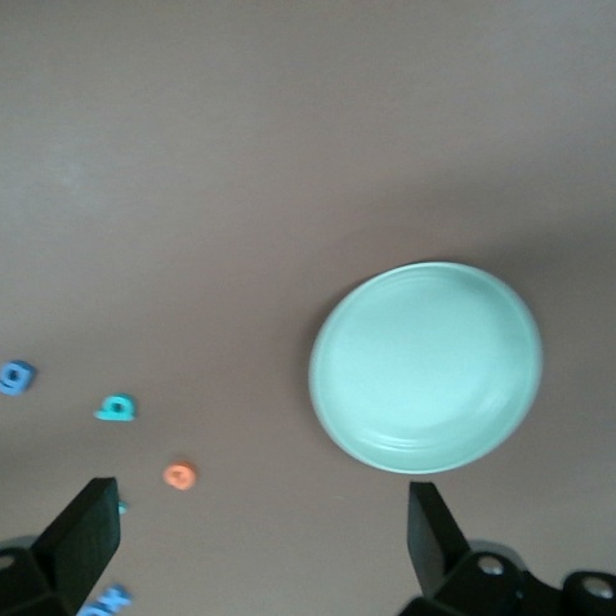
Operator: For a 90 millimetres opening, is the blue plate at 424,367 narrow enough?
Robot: No.
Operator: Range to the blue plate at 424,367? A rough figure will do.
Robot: 18 inches.
